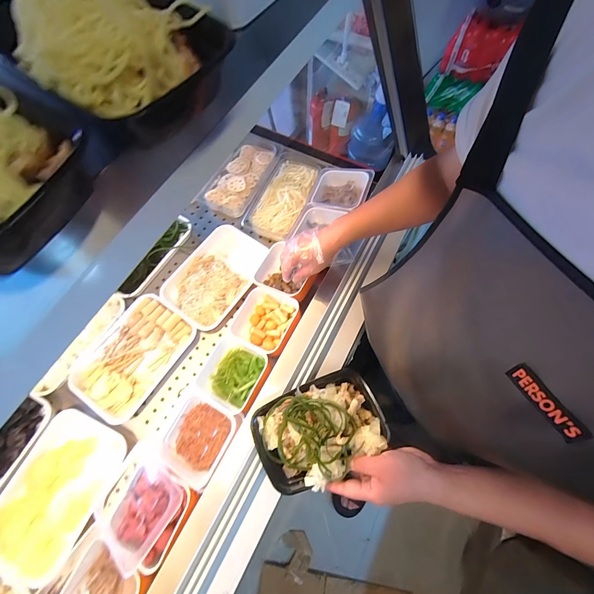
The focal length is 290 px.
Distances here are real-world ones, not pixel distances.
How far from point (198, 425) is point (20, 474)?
0.447 m

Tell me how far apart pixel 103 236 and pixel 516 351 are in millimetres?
369

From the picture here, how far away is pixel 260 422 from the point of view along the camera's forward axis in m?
0.485

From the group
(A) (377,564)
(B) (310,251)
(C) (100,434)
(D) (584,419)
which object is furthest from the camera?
(A) (377,564)

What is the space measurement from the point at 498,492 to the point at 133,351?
808 millimetres

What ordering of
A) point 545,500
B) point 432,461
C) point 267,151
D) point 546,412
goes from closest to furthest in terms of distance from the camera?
point 546,412 → point 545,500 → point 432,461 → point 267,151

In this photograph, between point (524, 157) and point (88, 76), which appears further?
point (524, 157)

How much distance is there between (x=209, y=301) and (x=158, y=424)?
13.04 inches

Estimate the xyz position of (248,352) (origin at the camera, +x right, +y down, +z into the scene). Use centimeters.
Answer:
(-12.2, 14.1, 73.0)

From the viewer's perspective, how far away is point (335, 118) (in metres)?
1.779

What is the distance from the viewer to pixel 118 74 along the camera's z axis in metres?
0.206

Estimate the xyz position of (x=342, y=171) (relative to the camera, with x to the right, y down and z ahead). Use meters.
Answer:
(0.147, -0.405, 0.926)

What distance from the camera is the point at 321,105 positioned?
178.9 cm

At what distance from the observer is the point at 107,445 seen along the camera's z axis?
0.709 metres

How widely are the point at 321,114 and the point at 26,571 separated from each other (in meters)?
2.270

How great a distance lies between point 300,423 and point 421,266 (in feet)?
0.975

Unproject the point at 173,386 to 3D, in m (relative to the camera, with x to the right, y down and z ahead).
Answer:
(-0.326, 0.237, 0.759)

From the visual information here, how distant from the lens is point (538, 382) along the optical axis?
243 mm

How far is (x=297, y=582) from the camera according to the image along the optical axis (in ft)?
3.849

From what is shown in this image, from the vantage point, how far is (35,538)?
638mm

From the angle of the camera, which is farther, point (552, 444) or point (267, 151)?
point (267, 151)

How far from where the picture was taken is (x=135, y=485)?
2.036 feet
